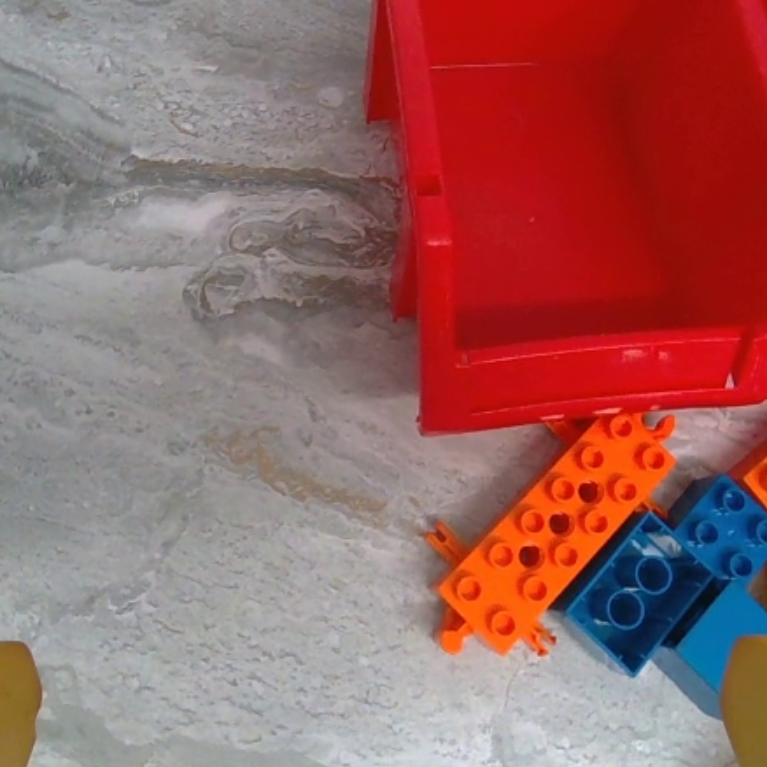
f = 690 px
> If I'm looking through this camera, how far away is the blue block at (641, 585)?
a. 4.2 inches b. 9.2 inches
b
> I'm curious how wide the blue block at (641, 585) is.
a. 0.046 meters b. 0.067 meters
a
